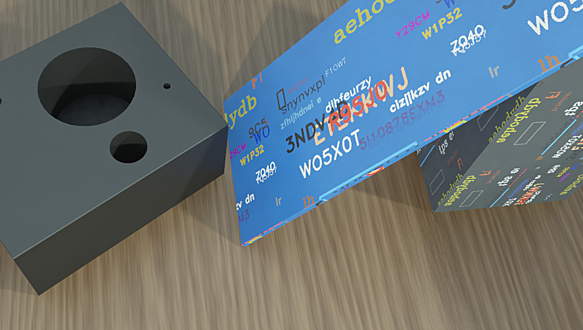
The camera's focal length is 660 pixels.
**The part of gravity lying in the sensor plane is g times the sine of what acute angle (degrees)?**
29°

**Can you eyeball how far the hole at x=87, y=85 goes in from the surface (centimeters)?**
4.8 centimeters

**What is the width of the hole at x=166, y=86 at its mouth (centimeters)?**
0.4 centimeters

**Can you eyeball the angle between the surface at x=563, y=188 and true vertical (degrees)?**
0°

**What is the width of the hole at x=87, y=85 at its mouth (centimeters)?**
5.3 centimeters

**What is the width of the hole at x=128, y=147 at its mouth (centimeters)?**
2.0 centimeters

